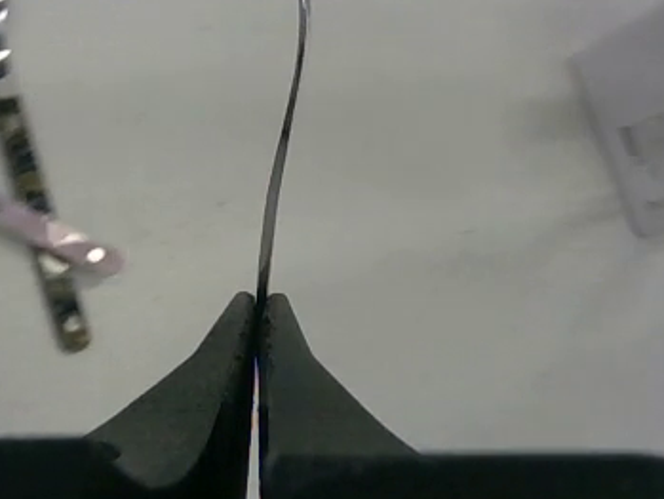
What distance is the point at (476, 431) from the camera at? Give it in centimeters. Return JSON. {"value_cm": 42.0}
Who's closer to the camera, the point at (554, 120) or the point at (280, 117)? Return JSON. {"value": "point at (280, 117)"}
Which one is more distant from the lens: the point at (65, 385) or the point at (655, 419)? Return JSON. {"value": "point at (655, 419)"}
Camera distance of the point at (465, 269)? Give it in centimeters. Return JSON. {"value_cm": 44.3}
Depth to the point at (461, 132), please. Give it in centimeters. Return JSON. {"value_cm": 46.7}
